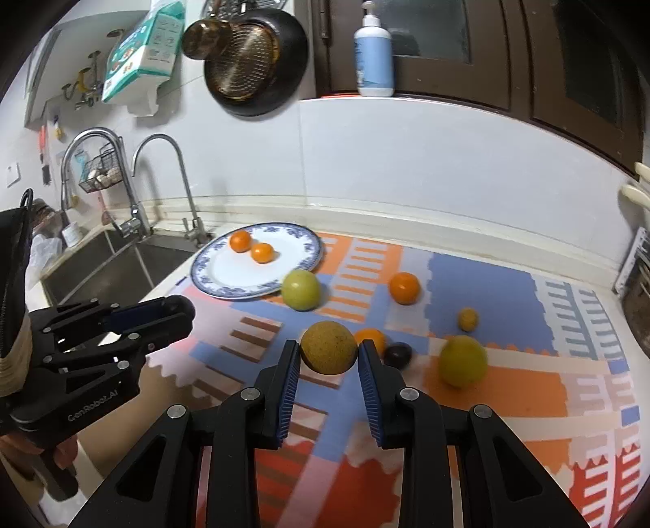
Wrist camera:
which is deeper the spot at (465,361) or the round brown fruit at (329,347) The spot at (465,361) is deeper.
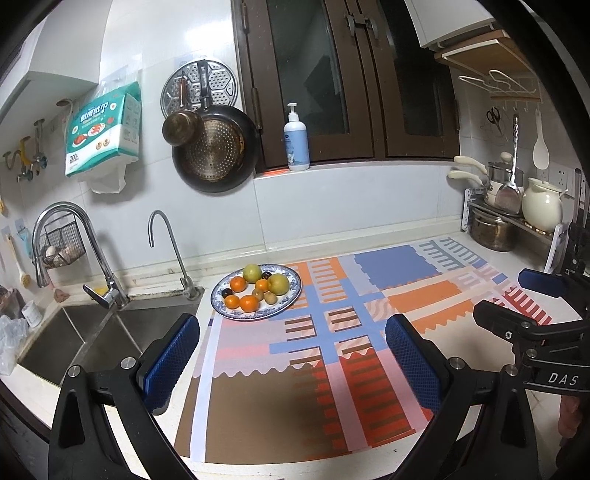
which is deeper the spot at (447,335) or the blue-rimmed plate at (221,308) The blue-rimmed plate at (221,308) is deeper.
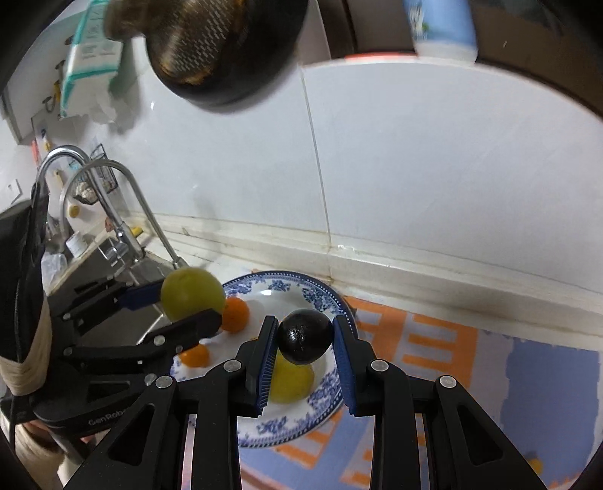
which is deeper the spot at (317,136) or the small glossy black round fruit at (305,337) The spot at (317,136) is deeper.
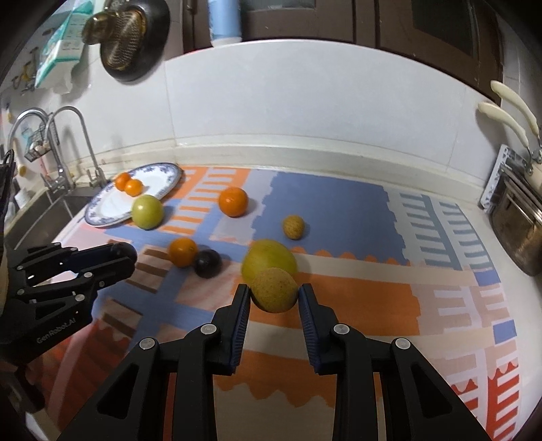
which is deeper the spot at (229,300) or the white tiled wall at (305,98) The white tiled wall at (305,98) is deeper.
